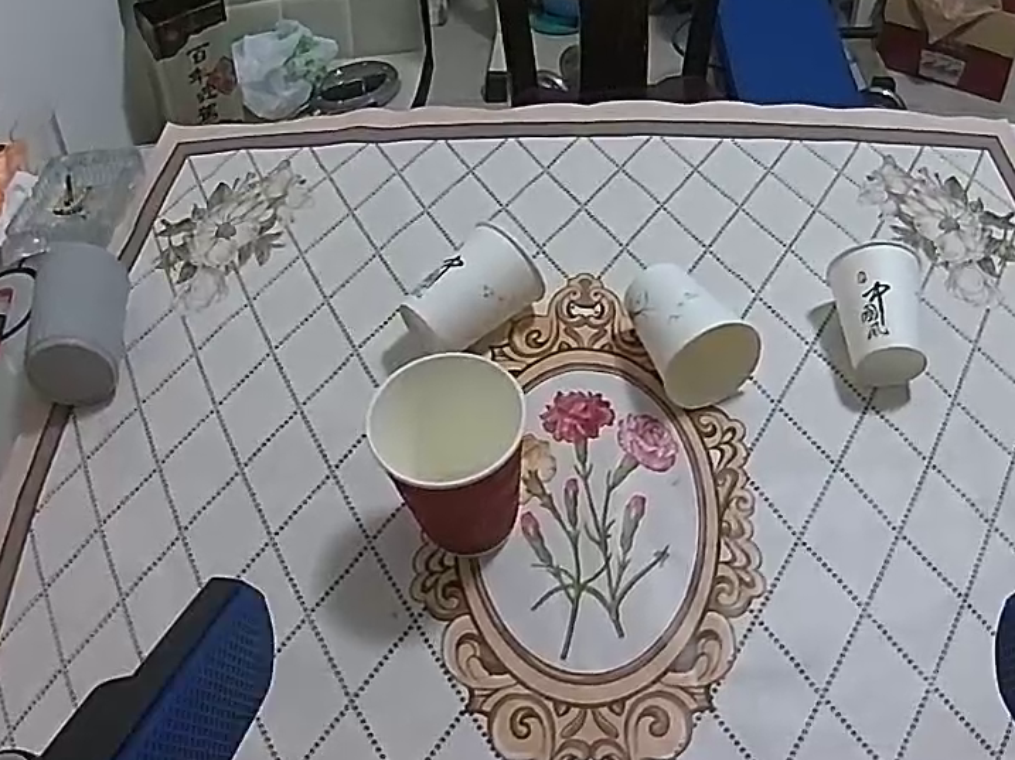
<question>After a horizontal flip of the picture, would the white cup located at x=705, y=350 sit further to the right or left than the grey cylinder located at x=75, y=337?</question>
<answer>left</answer>
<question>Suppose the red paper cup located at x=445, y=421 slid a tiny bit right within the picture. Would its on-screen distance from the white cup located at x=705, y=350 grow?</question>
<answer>no</answer>
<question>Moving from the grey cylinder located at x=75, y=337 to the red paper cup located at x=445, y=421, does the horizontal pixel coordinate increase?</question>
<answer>yes</answer>
